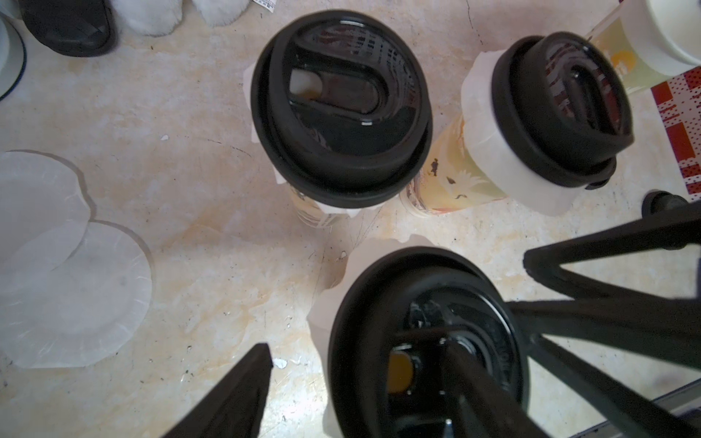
Need depth of the black lid near [425, 341] from the camera. Use cm.
Answer: 8.9 centimetres.
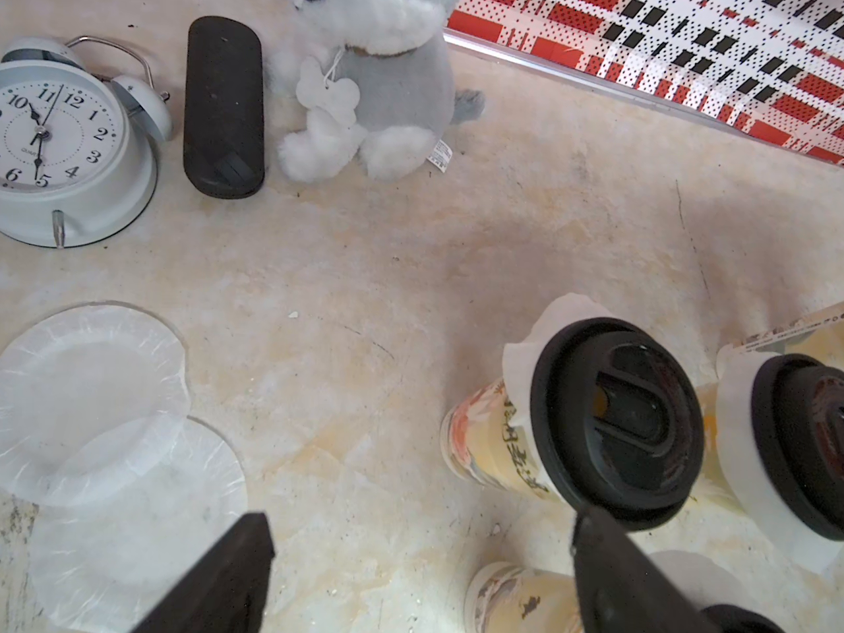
Need depth of the husky plush near [369, 28] from the camera. Use cm.
Answer: 27.6 centimetres.
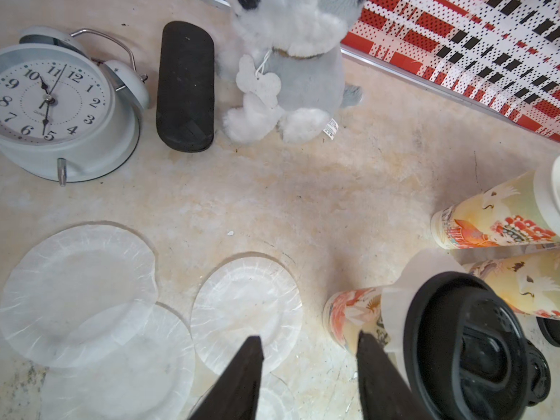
Need depth of the leak-proof paper near [76, 288] from the camera. Use cm.
Answer: 23.0 centimetres.
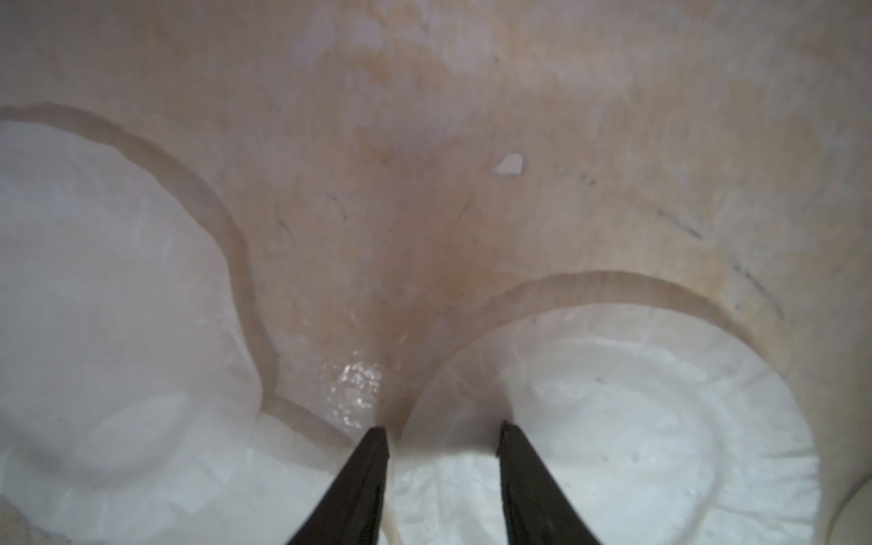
Need depth of the leak-proof paper near [636, 425] from the camera. Use cm.
Answer: 9.2 centimetres.
